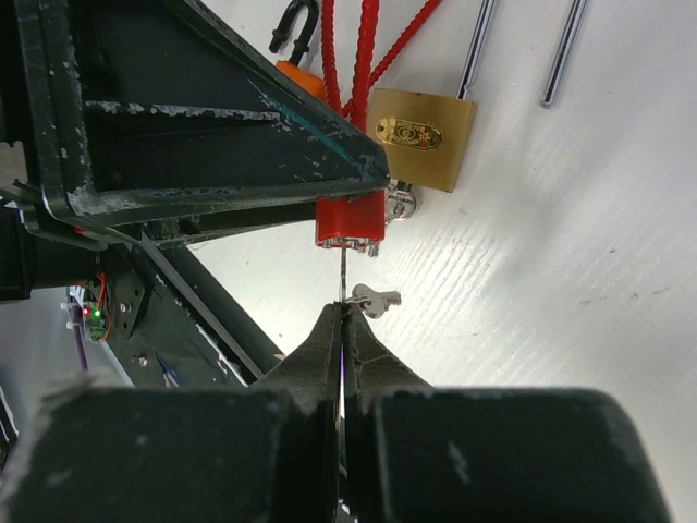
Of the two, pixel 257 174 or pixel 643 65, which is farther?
pixel 643 65

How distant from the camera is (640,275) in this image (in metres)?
0.178

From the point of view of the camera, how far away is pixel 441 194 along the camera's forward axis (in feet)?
0.743

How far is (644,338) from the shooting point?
0.178 meters

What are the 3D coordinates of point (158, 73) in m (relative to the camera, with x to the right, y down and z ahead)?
(-0.050, -0.050, 0.111)

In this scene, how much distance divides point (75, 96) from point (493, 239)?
18.0 centimetres

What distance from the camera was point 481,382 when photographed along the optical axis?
0.722 feet

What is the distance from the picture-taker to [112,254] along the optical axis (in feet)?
1.345

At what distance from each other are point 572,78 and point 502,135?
3.7cm

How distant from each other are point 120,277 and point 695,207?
0.430 m

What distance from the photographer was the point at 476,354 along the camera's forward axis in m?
0.221

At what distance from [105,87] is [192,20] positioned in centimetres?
2.9

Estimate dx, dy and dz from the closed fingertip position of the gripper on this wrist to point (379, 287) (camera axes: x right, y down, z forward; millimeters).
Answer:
(20, -2, 103)

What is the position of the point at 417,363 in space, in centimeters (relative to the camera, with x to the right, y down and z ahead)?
(3.9, 5.7, 24.0)

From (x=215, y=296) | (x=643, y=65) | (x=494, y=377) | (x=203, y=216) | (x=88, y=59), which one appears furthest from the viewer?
(x=215, y=296)

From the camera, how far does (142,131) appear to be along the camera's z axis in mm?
107

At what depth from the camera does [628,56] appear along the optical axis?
176 mm

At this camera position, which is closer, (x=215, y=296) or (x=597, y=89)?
(x=597, y=89)

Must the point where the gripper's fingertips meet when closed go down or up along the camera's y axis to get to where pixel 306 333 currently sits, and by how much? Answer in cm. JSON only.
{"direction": "down", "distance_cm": 3.1}

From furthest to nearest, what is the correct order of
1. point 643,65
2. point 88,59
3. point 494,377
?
point 494,377, point 643,65, point 88,59

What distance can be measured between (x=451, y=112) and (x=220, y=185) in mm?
137

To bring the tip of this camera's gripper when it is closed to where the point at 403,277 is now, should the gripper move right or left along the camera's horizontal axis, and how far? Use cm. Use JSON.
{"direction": "right", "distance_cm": 3.3}

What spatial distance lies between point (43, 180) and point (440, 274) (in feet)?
0.599

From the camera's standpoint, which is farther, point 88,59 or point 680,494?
point 680,494

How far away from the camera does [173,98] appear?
112mm

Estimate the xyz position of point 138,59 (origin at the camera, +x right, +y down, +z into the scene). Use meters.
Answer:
(-0.055, -0.053, 0.110)

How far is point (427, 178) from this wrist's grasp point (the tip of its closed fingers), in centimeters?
9.9
